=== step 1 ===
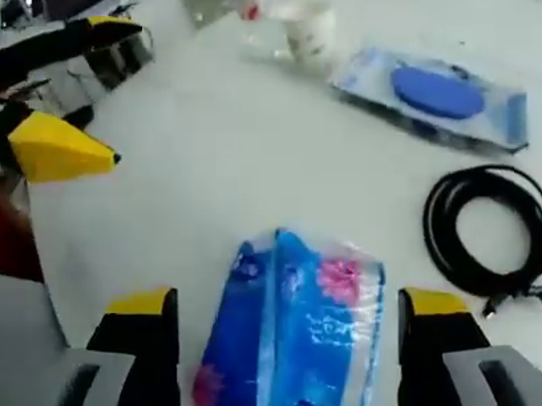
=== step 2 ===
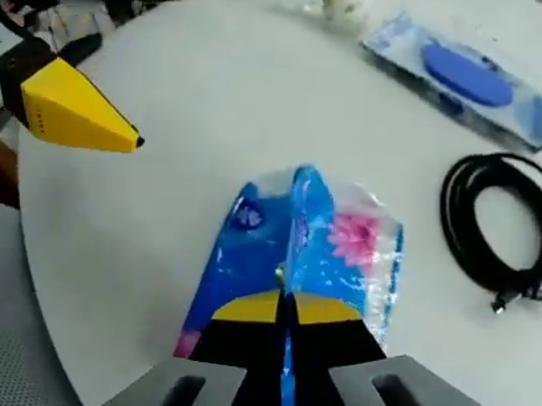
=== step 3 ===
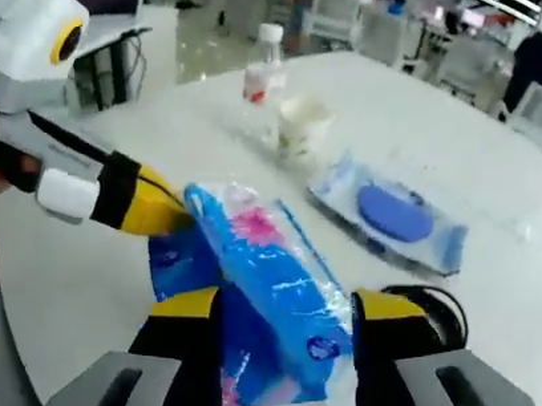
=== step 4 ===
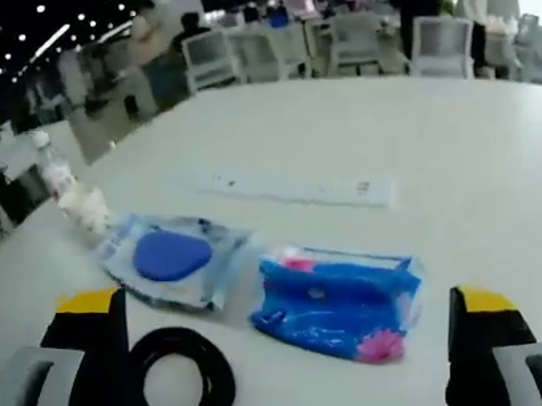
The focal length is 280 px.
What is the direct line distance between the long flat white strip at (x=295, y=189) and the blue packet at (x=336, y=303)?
19.7 cm
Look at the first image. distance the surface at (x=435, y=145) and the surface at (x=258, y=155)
16.2 cm
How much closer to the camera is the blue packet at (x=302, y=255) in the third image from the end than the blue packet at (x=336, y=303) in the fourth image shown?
7.8 cm
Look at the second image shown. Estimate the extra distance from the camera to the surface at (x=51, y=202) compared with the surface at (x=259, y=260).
6.1 cm
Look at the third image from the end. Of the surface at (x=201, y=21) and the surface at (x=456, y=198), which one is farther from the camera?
the surface at (x=201, y=21)
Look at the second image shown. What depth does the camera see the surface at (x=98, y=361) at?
13.9 cm
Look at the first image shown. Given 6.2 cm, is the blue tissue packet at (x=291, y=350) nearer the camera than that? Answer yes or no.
no
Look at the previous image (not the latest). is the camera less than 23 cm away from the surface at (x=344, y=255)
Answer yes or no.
no
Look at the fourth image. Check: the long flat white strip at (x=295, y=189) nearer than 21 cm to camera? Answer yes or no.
no
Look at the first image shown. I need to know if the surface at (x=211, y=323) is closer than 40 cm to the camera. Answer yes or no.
yes
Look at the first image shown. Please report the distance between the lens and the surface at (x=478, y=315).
13.5 cm
